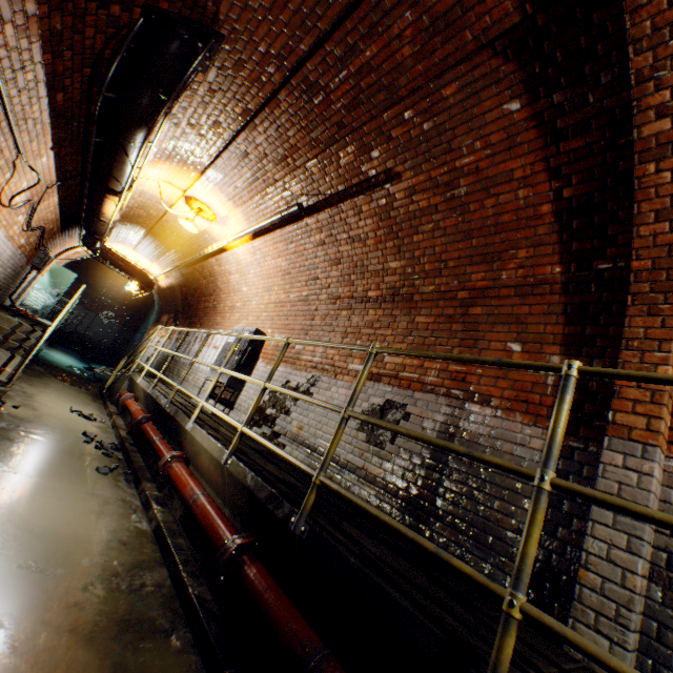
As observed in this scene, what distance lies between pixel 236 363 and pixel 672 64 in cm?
670

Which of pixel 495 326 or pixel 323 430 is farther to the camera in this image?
pixel 323 430

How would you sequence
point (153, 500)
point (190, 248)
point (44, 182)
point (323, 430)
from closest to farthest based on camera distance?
1. point (153, 500)
2. point (323, 430)
3. point (44, 182)
4. point (190, 248)

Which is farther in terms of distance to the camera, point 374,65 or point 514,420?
point 374,65

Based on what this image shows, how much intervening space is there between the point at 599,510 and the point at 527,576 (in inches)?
50.0

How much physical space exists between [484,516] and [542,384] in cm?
120

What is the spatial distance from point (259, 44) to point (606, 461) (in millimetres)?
4780

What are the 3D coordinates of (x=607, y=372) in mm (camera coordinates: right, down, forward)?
(1124, 151, 1396)

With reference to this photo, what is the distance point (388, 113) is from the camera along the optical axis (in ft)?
12.0

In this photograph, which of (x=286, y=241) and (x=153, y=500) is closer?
(x=153, y=500)

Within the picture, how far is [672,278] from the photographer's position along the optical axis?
7.53 ft

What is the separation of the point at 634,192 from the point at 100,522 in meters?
5.10

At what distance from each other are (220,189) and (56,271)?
11114 mm

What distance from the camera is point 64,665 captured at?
5.39 feet

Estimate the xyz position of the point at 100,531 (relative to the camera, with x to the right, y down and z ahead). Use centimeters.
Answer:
(-202, 167, 288)

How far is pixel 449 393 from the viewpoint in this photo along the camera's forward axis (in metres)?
3.47

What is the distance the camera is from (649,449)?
2.07m

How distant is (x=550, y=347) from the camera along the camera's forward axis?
2951mm

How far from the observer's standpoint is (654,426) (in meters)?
2.11

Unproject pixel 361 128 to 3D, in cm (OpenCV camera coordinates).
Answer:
(29, -246, 398)

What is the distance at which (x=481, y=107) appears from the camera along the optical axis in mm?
3111

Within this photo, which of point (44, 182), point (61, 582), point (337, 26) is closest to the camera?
point (61, 582)

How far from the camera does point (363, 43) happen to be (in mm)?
3057
